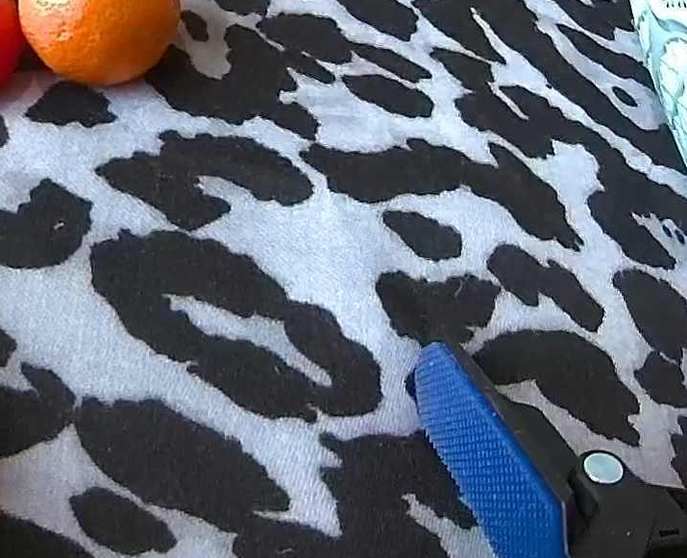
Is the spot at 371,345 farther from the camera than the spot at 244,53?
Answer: no
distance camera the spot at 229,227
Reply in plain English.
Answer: The camera is separated from the spot at 229,227 by 12.4 cm.
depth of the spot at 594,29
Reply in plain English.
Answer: Seen from the camera, the spot at 594,29 lies at a depth of 18.6 cm.
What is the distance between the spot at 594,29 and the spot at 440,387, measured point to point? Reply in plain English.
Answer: The spot at 440,387 lies at a distance from the spot at 594,29 of about 15.0 cm.
